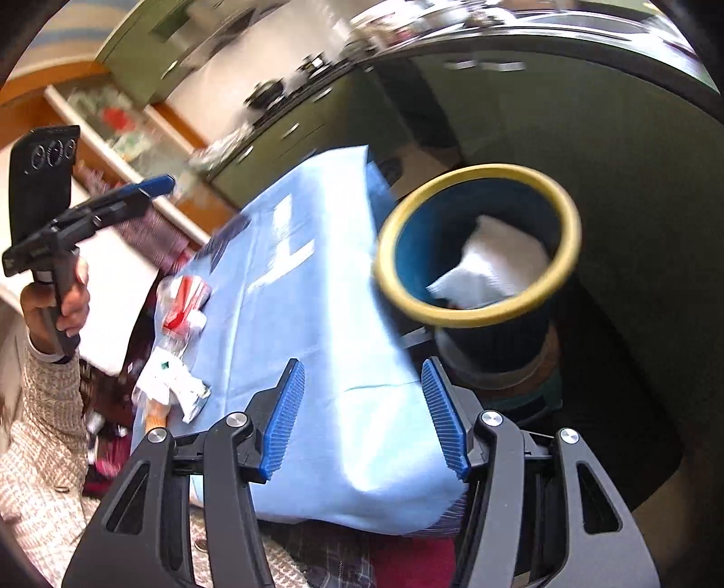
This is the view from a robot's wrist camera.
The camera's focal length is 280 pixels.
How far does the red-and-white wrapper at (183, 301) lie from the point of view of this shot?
Close to 40.8 centimetres.
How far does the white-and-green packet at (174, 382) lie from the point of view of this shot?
Close to 29.5 centimetres.
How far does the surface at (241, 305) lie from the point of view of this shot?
Close to 37.3 centimetres.
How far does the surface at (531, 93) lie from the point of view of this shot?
Close to 36.5 centimetres.
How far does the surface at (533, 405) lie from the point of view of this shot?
Close to 50.8 centimetres.
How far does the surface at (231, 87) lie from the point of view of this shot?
Close to 159.7 centimetres.
